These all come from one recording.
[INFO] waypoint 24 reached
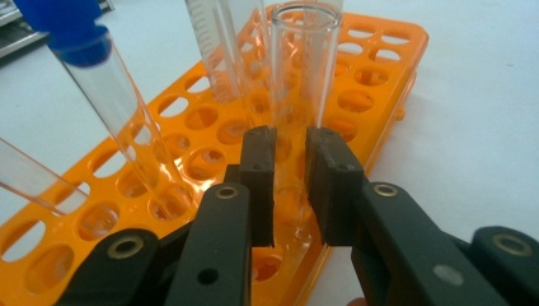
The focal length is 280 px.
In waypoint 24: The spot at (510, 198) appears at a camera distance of 5.9 in.
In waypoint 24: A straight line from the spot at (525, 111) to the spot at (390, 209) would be 7.5 in long.
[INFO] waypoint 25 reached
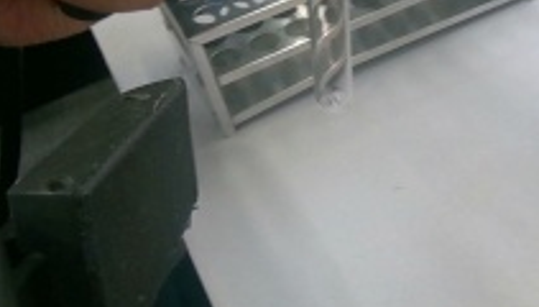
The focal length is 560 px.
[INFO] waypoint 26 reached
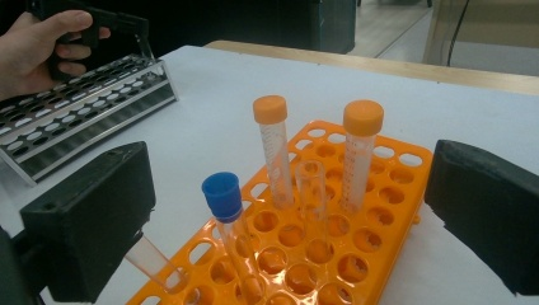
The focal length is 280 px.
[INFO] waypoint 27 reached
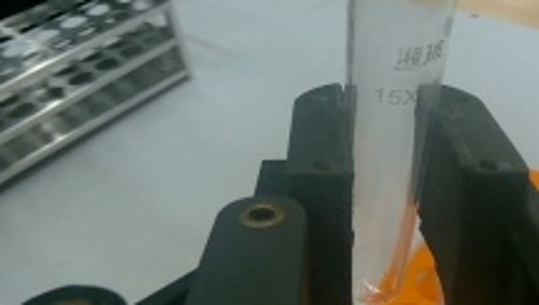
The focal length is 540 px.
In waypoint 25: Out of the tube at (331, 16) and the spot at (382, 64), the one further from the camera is the spot at (382, 64).
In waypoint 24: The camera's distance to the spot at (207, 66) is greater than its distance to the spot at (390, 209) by 3.0 in.
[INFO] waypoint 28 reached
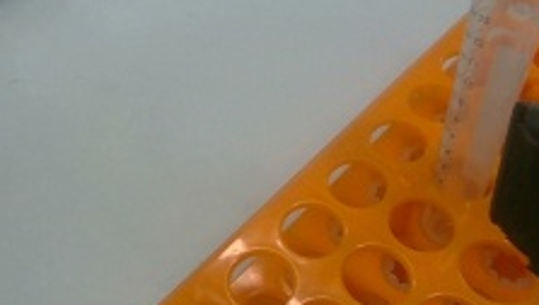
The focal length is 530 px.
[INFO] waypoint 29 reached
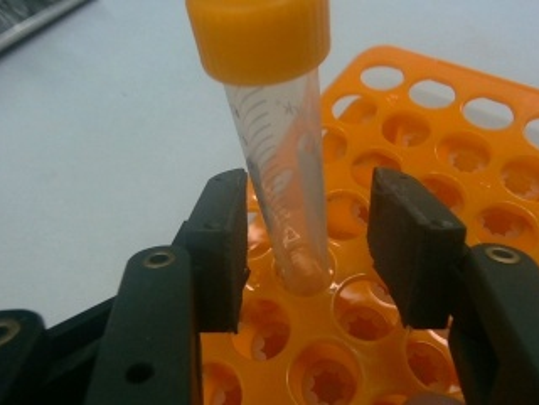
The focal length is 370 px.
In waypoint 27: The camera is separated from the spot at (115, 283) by 12.8 in.
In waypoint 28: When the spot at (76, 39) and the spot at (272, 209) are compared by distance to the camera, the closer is the spot at (272, 209).
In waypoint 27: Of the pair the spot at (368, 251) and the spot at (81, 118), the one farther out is the spot at (81, 118).
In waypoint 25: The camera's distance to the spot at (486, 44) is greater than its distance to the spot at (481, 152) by 2.4 in.
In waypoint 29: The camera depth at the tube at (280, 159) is 2.7 in.
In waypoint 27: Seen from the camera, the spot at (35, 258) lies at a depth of 13.9 in.
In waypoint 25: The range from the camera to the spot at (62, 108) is 56.0 in.
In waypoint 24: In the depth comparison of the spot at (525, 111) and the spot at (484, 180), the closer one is the spot at (484, 180).
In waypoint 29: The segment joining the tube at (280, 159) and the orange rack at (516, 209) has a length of 3.5 in.
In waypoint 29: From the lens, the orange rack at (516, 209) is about 4.4 in away.
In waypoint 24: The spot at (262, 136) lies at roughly 3.6 in from the camera.
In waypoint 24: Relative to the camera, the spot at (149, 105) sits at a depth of 6.3 in.
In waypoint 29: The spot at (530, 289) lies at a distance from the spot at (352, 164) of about 3.1 in.
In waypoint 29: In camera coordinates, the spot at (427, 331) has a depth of 3.9 in.
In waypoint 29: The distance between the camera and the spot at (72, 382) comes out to 2.5 in.
